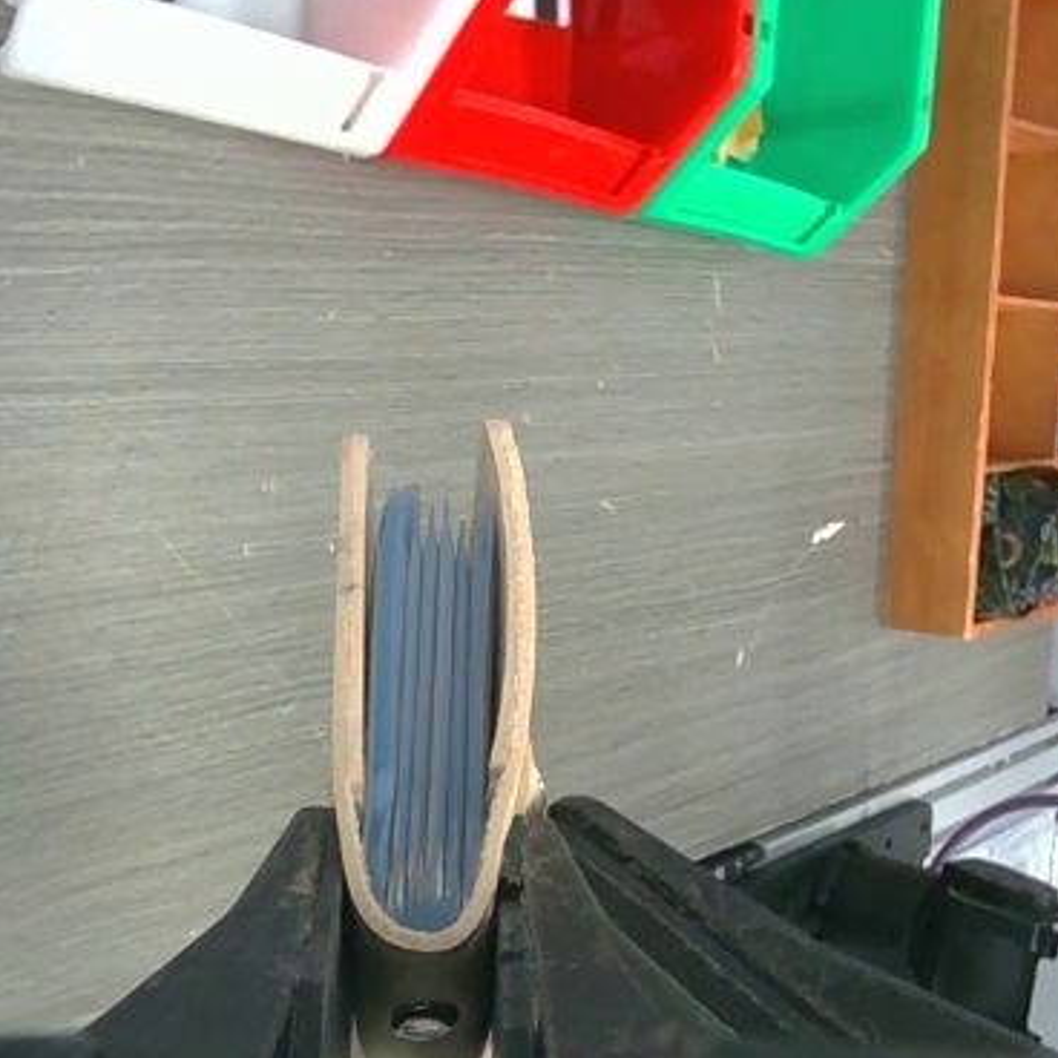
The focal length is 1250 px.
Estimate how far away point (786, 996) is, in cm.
15.5
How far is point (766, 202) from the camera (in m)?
0.496
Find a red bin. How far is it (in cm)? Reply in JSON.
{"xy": [665, 56], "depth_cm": 44.0}
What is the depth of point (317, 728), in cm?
44.3
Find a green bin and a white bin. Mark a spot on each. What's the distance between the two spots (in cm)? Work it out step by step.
Green bin: pixel (769, 199), depth ≈ 49.5 cm
White bin: pixel (294, 64), depth ≈ 34.7 cm
Gap in the image plane ≈ 17.4 cm
Depth gap = 49.5 - 34.7 = 14.8 cm
Total distance = √(gap in the image plane² + depth gap²) = √(17.4² + 14.8²) = 22.8 cm
